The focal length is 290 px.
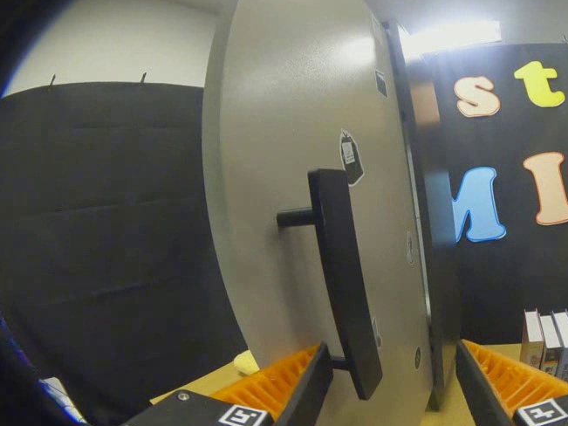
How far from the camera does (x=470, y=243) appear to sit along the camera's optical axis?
0.794m

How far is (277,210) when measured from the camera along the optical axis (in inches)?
5.57

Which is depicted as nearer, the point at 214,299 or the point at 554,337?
the point at 554,337

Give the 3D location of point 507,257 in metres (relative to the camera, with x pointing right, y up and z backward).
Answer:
(0.710, -0.168, -0.710)

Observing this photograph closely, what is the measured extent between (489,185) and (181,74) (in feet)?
5.663

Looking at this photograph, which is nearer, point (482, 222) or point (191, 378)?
point (482, 222)

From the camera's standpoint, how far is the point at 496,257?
0.735 meters

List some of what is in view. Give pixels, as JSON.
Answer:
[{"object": "grey cabinet door", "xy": [302, 188]}]

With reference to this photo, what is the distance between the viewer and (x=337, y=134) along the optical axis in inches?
7.94

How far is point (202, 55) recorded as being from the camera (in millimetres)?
1571

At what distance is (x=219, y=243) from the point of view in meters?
0.118

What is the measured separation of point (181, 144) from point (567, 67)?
1755 mm

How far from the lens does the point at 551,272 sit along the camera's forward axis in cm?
60.1

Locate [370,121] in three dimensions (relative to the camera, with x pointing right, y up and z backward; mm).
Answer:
(79, 105, -261)

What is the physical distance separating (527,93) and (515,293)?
867 mm

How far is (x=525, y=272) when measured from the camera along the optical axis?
2.176ft

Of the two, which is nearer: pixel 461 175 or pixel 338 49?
pixel 338 49

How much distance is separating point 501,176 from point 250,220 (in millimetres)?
954
